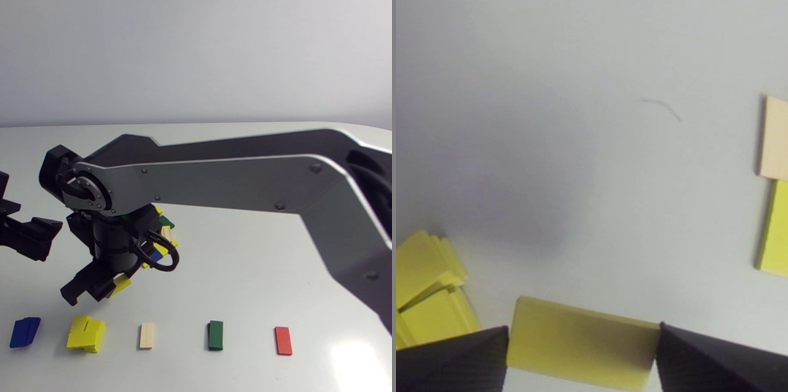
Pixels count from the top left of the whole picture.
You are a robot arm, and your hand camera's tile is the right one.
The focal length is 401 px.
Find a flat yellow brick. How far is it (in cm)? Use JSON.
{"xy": [581, 357], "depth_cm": 13.3}
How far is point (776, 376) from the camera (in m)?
0.072
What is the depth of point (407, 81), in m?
0.181
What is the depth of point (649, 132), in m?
0.173
